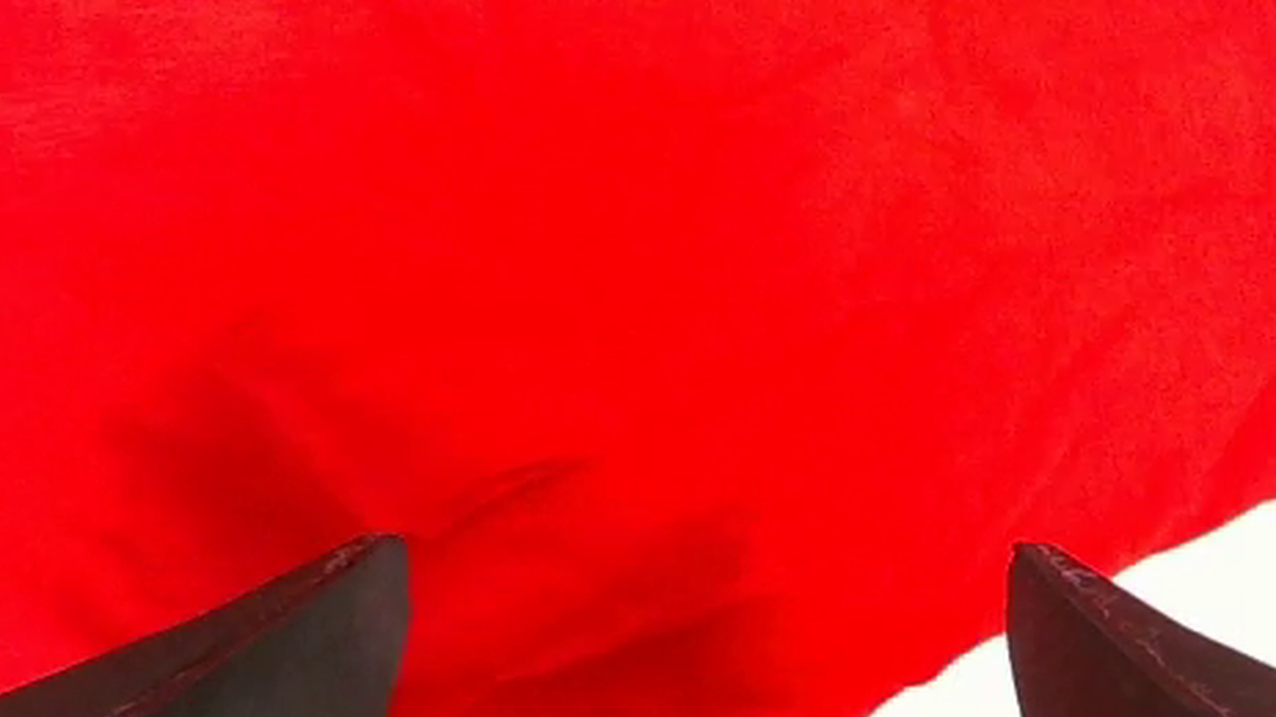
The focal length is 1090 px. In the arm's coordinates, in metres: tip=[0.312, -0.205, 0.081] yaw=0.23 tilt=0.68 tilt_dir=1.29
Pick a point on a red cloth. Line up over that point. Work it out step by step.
Red cloth: pixel (720, 205)
Where the gripper would land: (587, 432)
Offset right in the picture ≈ 0.027 m
Offset up in the picture ≈ 0.043 m
Picture right, in the arm's axes = (cos(yaw), sin(yaw)) = (cos(0.23), sin(0.23)) = (0.974, 0.228)
Picture up, in the arm's axes = (-sin(yaw), cos(yaw)) = (-0.228, 0.974)
Move = offset right × picture right + offset up × picture up = 0.027 × (0.974, 0.228) + 0.043 × (-0.228, 0.974) = (0.016, 0.048) m
Goal = tip + move = (0.312, -0.205) + (0.016, 0.048) = (0.328, -0.157) m
Length of the move = √(0.016² + 0.048²) = 0.051 m
Lined up before the move (within 0.02 m)? 0.051 ≥ 0.02, so no
